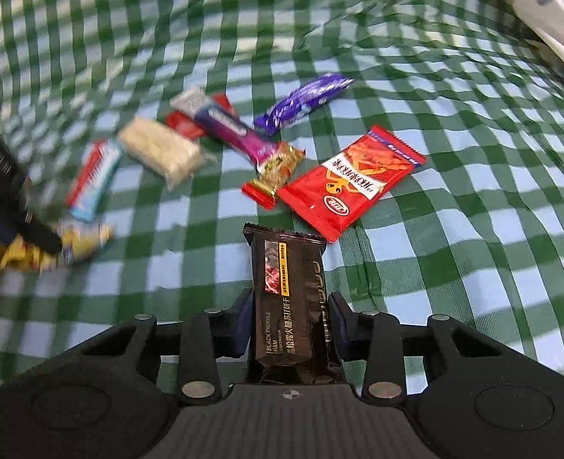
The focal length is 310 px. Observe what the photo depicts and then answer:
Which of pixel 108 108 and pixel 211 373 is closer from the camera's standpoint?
pixel 211 373

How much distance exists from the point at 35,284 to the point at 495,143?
488mm

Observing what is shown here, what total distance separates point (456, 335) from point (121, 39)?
2.013 feet

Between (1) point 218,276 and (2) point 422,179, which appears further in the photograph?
(2) point 422,179

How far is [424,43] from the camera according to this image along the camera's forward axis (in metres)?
0.43

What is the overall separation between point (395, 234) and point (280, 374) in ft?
0.52

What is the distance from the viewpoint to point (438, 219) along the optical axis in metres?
0.23

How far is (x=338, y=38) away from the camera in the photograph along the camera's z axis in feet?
1.39

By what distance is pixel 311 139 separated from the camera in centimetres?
30.3

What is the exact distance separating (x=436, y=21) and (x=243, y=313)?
606 millimetres

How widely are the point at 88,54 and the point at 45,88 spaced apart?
0.12 meters

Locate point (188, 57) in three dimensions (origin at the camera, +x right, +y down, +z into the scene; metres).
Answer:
(-0.153, -0.276, 0.440)

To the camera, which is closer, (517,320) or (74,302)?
(517,320)

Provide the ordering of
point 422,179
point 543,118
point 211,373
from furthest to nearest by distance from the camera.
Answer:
point 543,118 → point 422,179 → point 211,373

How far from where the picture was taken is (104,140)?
0.34 metres

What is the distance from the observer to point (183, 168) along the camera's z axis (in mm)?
276

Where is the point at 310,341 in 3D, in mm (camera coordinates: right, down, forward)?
(11, 43, 116)

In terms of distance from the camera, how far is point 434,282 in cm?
20.1

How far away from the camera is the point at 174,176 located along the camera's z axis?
273 mm

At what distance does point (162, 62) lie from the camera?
43.5 cm

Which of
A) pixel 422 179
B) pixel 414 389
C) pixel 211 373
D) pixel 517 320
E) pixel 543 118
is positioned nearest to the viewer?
pixel 211 373

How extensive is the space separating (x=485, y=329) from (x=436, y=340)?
0.14 m

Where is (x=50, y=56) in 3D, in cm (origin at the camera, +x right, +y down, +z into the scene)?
(-45.4, -33.0, 42.2)
